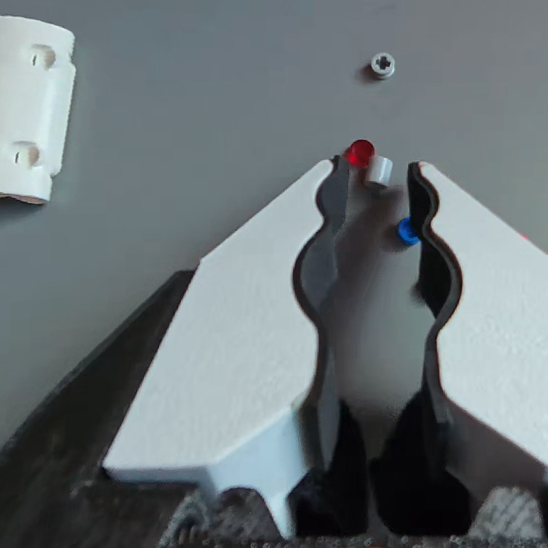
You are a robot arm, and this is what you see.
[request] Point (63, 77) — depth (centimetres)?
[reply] The depth of point (63, 77) is 17.4cm.
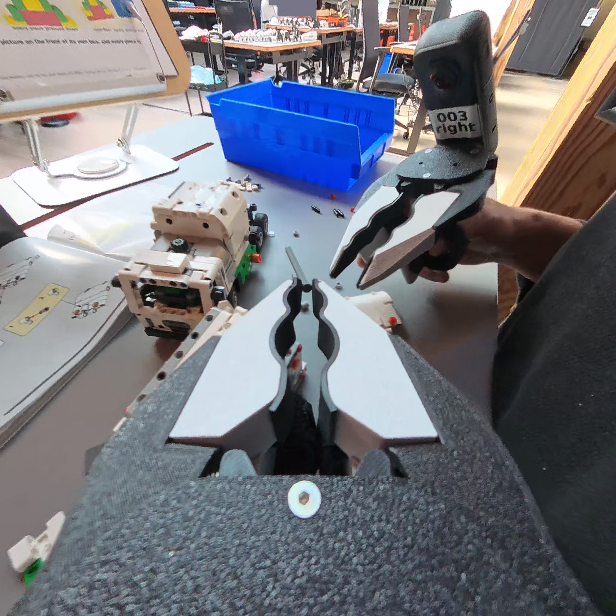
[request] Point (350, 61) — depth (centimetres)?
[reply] The depth of point (350, 61) is 452.0cm.
